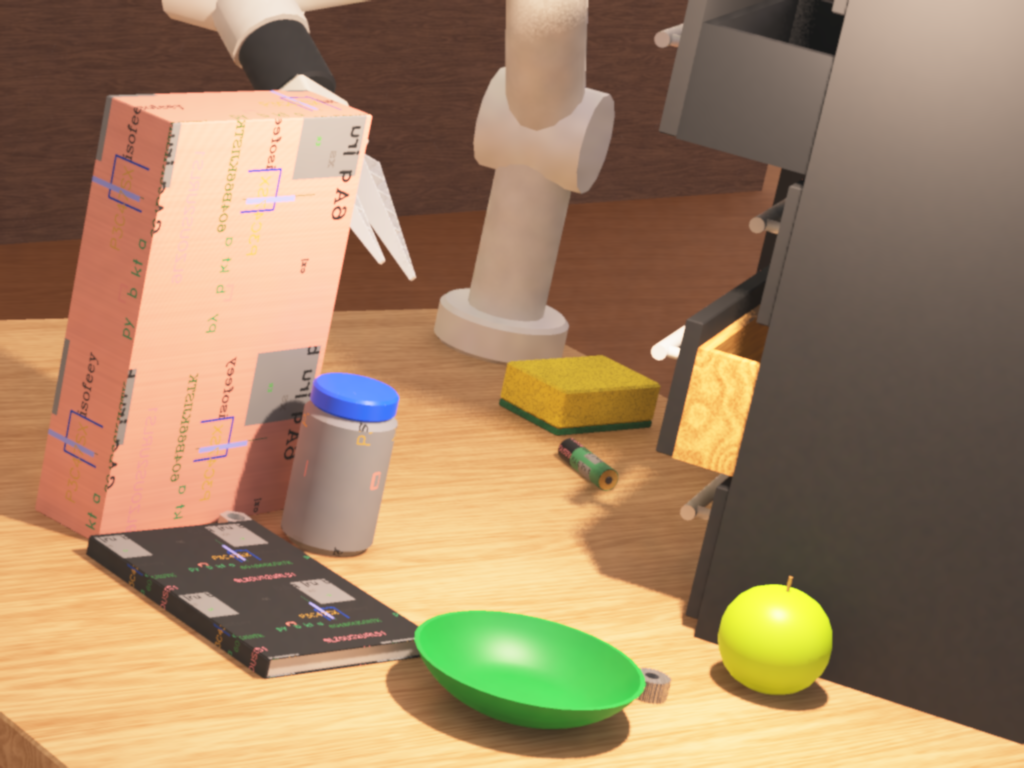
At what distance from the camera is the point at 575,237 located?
22.346ft

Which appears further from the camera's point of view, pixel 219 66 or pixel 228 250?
pixel 219 66

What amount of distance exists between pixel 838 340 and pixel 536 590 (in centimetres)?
27.8

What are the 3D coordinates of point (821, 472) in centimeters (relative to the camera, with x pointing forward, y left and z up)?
(198.1, -20.4, -5.8)

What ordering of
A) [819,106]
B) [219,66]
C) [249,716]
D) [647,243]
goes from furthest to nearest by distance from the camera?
[647,243]
[219,66]
[819,106]
[249,716]

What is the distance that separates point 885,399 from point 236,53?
0.694m

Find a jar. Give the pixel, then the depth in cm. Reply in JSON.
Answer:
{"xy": [340, 464], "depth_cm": 201.3}

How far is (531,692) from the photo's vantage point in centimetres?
187.3

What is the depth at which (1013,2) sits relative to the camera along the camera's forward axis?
1875 mm

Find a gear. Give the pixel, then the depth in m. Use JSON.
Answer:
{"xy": [655, 686], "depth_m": 1.904}

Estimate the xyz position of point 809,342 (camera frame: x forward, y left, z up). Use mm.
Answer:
(1965, -194, 27)

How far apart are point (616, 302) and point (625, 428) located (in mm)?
3896

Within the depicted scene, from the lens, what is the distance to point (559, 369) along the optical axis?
8.014 feet

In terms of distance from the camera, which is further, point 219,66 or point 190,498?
point 219,66

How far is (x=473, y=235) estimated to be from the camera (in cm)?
663.1

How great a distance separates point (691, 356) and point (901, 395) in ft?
0.479

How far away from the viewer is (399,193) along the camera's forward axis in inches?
260.94

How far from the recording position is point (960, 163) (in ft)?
6.257

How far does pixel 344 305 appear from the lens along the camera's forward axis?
588.3 centimetres
